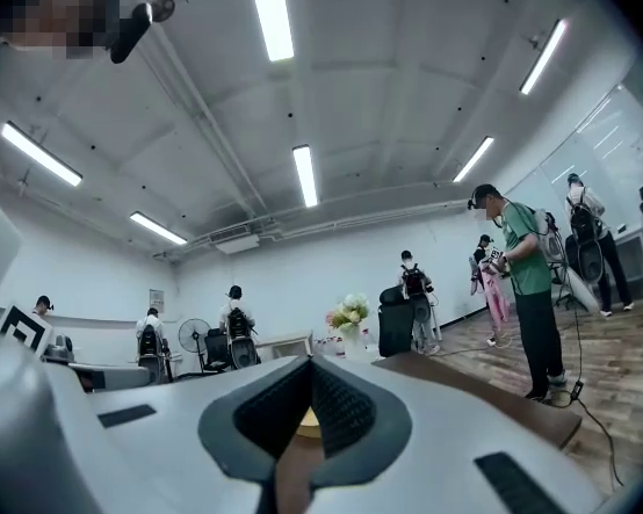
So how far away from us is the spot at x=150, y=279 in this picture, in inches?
115.2 in
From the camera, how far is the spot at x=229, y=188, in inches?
104.6 in
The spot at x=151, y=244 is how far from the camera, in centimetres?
294.0 cm
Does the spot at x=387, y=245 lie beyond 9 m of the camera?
No
